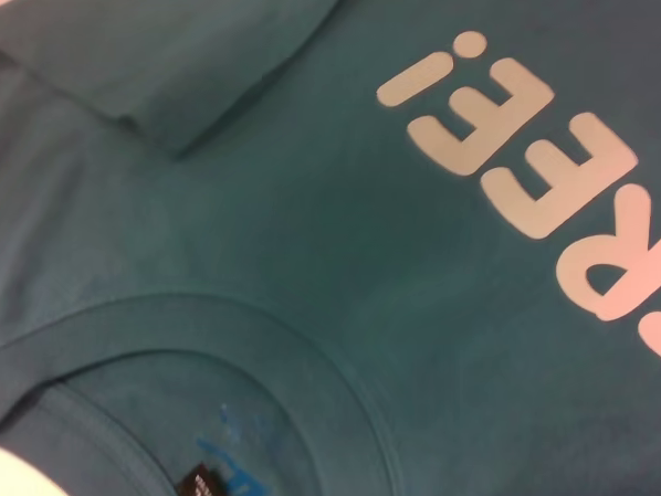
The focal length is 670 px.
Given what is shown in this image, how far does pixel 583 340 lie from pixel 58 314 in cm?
20.7

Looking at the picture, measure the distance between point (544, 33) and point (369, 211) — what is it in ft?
0.357

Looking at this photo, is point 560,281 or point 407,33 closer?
point 560,281

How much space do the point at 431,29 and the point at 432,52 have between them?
1.2 centimetres

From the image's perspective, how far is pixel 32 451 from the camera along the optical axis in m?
0.261

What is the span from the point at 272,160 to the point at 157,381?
0.103 meters

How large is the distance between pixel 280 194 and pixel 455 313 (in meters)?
0.089

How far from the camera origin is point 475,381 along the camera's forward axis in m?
0.238

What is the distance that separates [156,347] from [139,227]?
0.055 metres

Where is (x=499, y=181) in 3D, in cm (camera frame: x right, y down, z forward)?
(6.7, -2.6, 26.6)

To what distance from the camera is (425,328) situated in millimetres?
249

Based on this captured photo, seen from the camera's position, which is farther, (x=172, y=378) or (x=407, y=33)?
(x=407, y=33)

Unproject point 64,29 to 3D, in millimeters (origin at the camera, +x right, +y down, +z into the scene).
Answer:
(-132, -109, 340)

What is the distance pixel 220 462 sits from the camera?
0.244 meters

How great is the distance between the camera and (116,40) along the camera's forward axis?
331mm

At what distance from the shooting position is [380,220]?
270 millimetres

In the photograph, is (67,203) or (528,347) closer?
(528,347)

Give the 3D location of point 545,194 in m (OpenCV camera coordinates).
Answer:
(0.083, -0.021, 0.260)

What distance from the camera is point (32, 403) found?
268 mm

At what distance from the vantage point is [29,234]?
0.301 metres

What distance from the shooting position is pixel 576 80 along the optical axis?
277 mm
